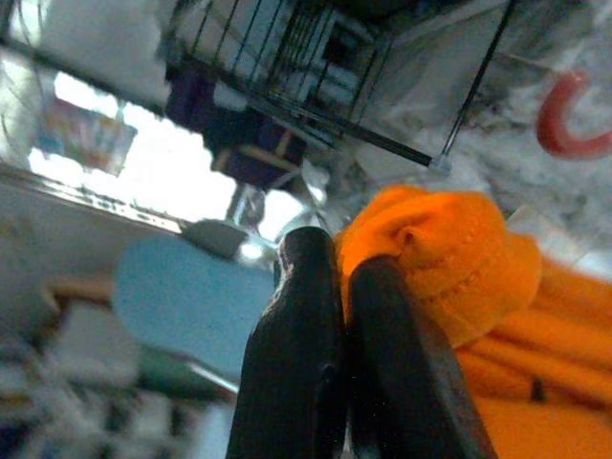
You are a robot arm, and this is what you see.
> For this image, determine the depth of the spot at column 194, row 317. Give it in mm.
Roughly 894 mm from the viewpoint.
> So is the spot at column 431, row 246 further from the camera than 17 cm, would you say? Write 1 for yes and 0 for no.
0
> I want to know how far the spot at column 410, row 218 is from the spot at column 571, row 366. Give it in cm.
Roughly 5.4 cm.
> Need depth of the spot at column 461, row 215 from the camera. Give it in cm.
Roughly 8.4 cm from the viewpoint.
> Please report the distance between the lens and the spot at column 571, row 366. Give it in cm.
I'd estimate 9.2 cm.
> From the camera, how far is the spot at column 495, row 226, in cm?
The camera is 8.4 cm from the spot at column 495, row 226.
